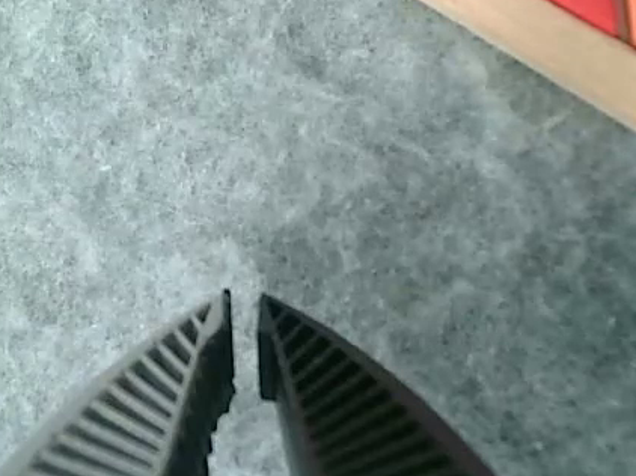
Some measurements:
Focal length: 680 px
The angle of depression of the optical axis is 75 degrees.
